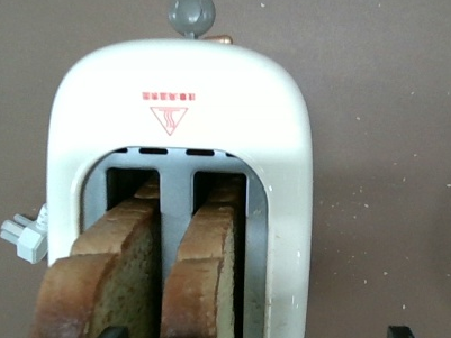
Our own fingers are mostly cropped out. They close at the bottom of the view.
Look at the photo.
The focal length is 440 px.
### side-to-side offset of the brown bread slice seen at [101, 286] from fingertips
Something like 5.5cm to the left.

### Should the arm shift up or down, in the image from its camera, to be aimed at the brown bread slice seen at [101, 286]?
Head up to aim at the brown bread slice seen at [101, 286].

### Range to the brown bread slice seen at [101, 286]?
Close to 15.3cm.

